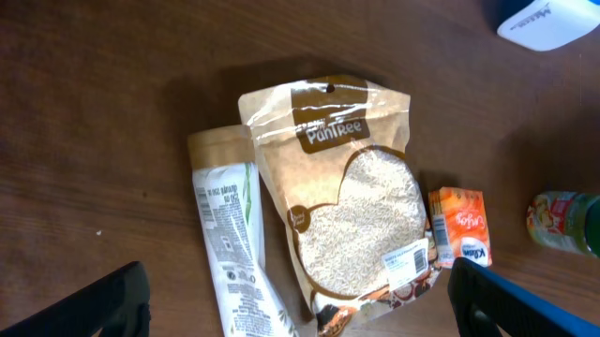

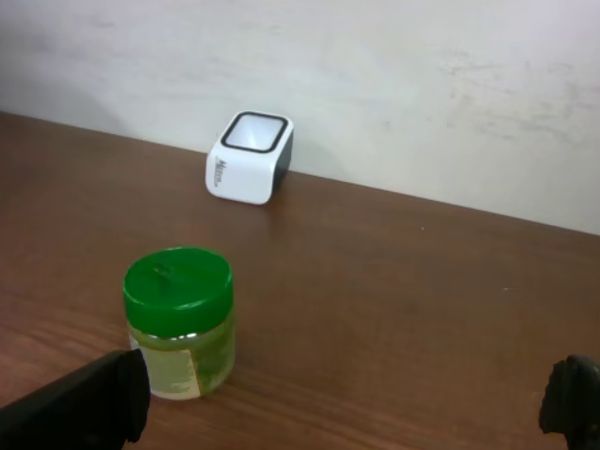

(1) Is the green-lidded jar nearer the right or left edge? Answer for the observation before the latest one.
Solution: right
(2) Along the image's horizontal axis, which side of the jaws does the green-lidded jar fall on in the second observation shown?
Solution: left
